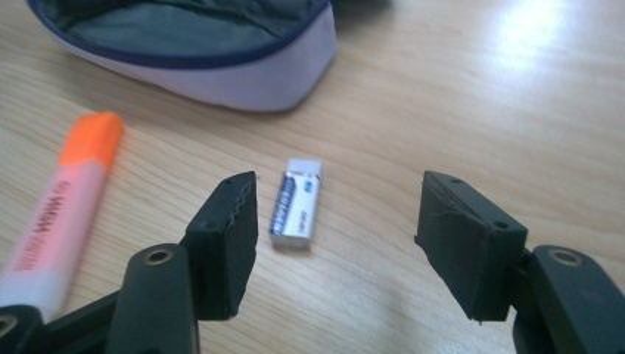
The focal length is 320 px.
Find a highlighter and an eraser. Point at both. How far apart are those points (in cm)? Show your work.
Highlighter: at (67, 199), depth ≈ 15.0 cm
Eraser: at (297, 201), depth ≈ 14.5 cm
Offset in the image plane ≈ 10.9 cm
Depth offset = 15.0 - 14.5 = 0.5 cm
Distance = √(offset in the image plane² + depth offset²) = √(10.9² + 0.5²) = 10.9 cm
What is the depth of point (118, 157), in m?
0.18
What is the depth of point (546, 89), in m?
0.20
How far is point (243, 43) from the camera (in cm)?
23.8
